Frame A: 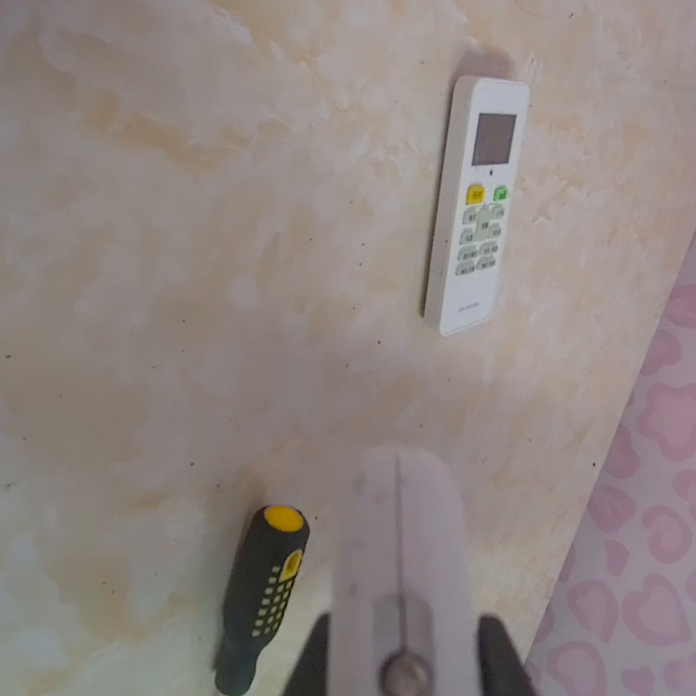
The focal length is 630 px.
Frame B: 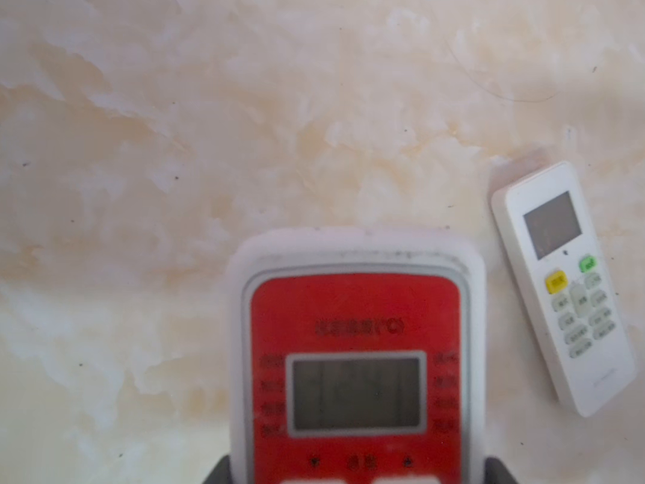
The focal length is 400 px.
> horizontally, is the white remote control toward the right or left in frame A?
Right.
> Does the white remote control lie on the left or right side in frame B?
Right.
